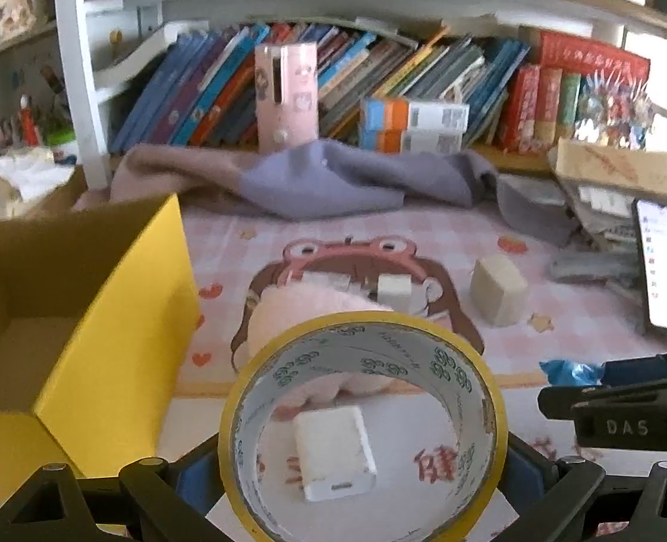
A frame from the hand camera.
Operator: does the spot at pixel column 169, row 18 exceed 48 centimeters in distance from the camera
a. No
b. Yes
Robot: b. Yes
Operator: what depth is the spot at pixel column 178, row 27 at
a. 32.2 centimeters
b. 57.9 centimeters
Robot: b. 57.9 centimeters
Operator: Depth check: is the spot at pixel column 260, row 321 in front of the spot at pixel column 51, row 422 from the camera's point of view?
a. Yes
b. No
Robot: b. No
Operator: Camera distance of the spot at pixel column 312, row 338?
a. 7.0 centimeters
b. 3.8 centimeters
c. 13.0 centimeters
Robot: c. 13.0 centimeters
Operator: Is it the case that the spot at pixel column 9, row 248 lies farther from the camera than the spot at pixel column 50, row 460?
a. No
b. Yes
Robot: b. Yes
Operator: what is distance between the spot at pixel column 50, row 460 and the spot at pixel column 169, row 18
a. 82.3 centimeters
b. 26.2 centimeters
c. 46.4 centimeters
Robot: a. 82.3 centimeters
